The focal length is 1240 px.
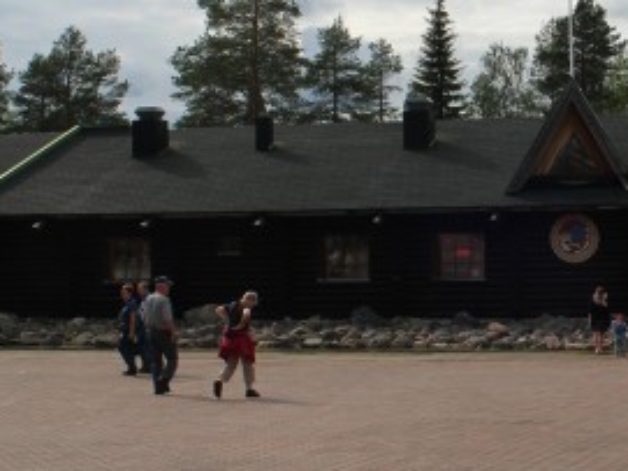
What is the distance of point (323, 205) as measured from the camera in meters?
31.8

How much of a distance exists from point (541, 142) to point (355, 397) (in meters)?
13.7

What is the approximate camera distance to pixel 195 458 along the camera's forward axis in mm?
13186

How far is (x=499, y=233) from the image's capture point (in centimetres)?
3095

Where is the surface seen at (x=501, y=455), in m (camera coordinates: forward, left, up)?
(12.71, -1.93, -2.25)

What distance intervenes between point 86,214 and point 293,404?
16.5m

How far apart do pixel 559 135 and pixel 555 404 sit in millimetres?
14643

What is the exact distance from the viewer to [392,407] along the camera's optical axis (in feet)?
57.2

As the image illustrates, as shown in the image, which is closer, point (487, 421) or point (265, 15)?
point (487, 421)

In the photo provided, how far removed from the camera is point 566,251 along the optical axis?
3051 centimetres

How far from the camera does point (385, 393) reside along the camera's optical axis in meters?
19.4

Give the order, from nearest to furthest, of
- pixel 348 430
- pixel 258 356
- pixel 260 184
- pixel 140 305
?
pixel 348 430, pixel 140 305, pixel 258 356, pixel 260 184

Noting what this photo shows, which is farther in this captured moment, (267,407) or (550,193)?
(550,193)

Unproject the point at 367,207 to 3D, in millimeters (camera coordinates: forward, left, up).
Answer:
(31139, -1350, 699)

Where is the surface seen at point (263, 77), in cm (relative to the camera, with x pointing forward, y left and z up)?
(6531, 262, 826)

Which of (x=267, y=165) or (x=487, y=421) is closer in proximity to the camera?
(x=487, y=421)

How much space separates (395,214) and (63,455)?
18506 millimetres

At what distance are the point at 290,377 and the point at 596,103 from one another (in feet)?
182

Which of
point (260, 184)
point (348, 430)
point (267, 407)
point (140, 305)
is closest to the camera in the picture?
point (348, 430)

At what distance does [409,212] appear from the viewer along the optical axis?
30985 mm

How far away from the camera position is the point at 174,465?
12740 millimetres

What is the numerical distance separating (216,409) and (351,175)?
53.8 feet

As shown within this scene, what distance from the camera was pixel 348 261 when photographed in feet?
106
